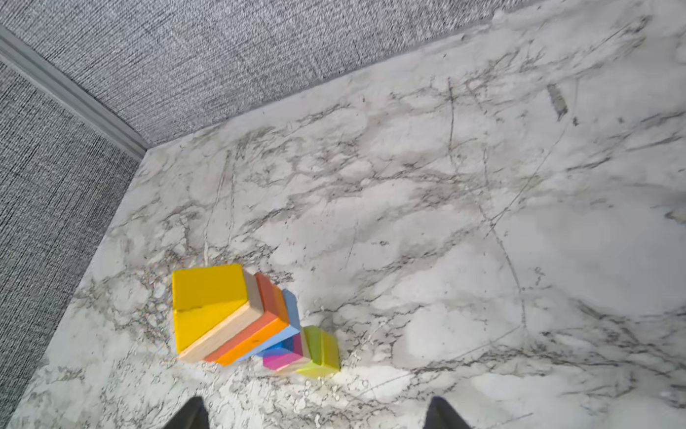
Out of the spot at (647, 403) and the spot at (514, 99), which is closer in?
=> spot at (647, 403)
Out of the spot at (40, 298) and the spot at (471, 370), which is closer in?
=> spot at (471, 370)
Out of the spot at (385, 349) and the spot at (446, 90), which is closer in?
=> spot at (385, 349)
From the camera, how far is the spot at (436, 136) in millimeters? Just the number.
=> 383
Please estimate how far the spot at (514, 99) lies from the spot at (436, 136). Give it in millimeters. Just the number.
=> 81
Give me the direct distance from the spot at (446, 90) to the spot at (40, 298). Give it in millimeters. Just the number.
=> 832
